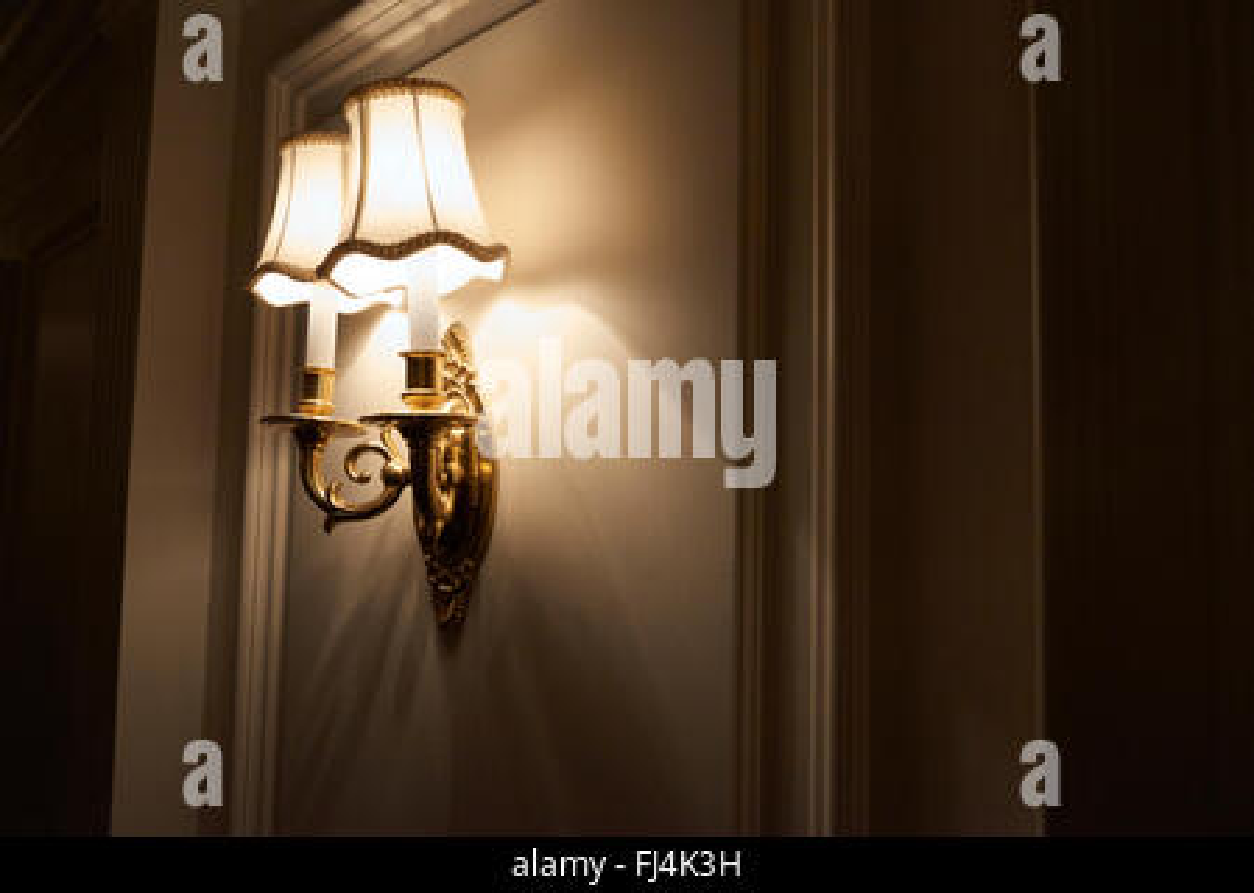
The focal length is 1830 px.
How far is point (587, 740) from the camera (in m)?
1.124
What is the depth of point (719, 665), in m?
1.037
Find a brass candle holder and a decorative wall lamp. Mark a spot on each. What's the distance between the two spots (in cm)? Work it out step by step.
Brass candle holder: pixel (411, 464), depth ≈ 119.5 cm
Decorative wall lamp: pixel (372, 258), depth ≈ 117.2 cm
Gap across the image ≈ 13.5 cm
Depth gap = 119.5 − 117.2 = 2.3 cm
Straight-line distance = √(gap across the image² + depth gap²) = √(13.5² + 2.3²) = 13.7 cm
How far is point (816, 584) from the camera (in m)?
0.994
